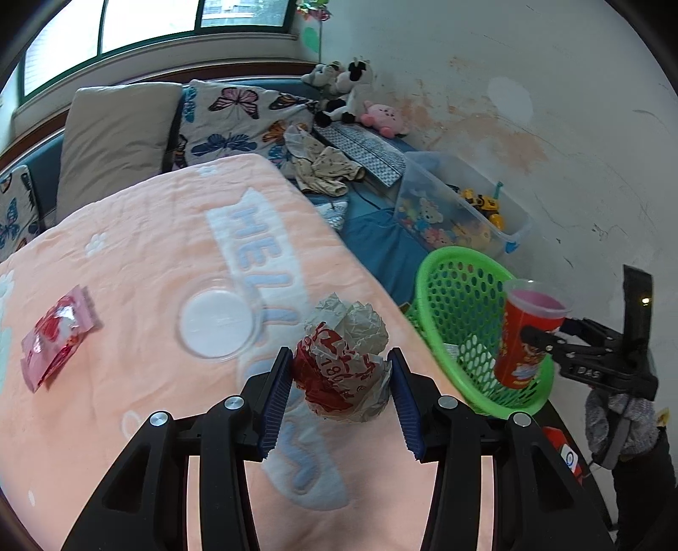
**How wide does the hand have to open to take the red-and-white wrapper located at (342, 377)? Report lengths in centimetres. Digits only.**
4.2

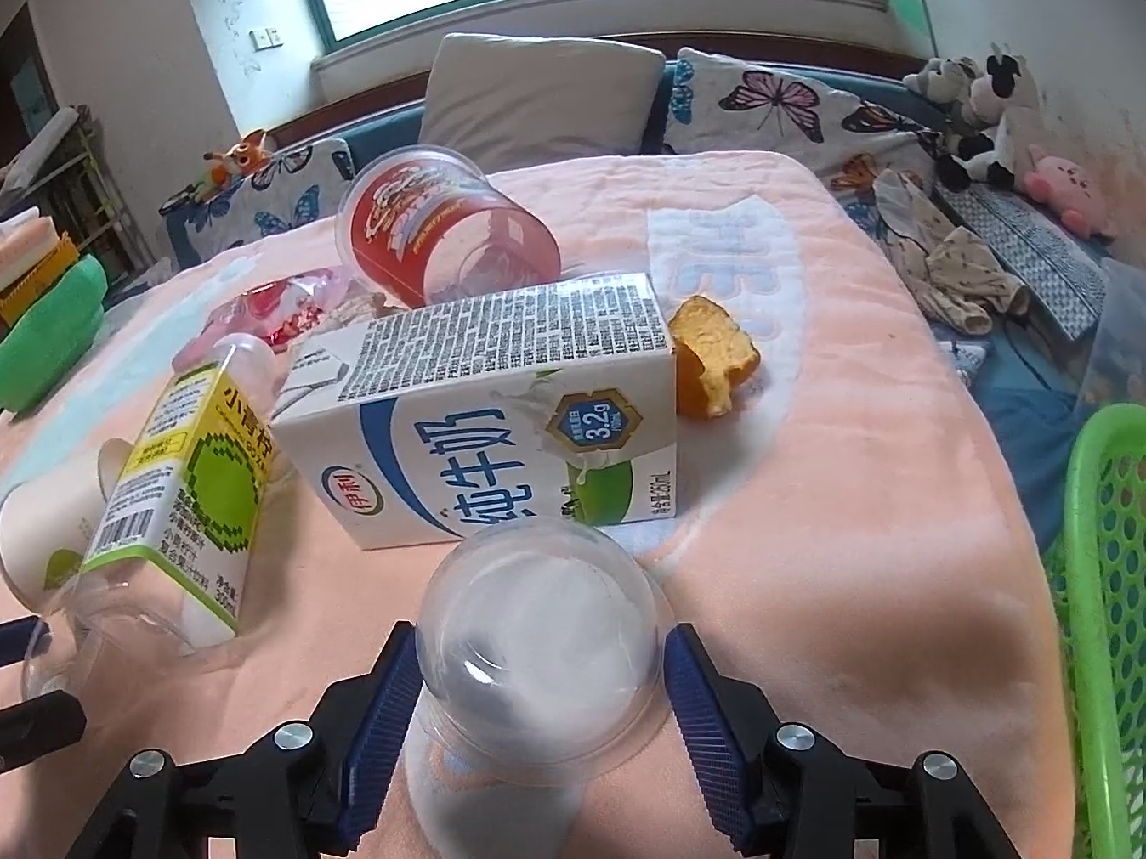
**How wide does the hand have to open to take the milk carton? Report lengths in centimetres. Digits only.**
6.5

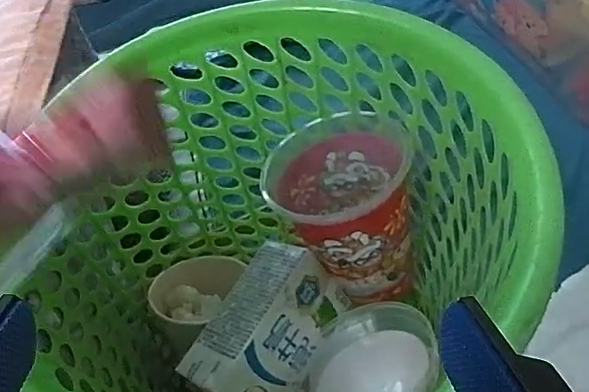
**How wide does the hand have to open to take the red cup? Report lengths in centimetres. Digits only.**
7.6

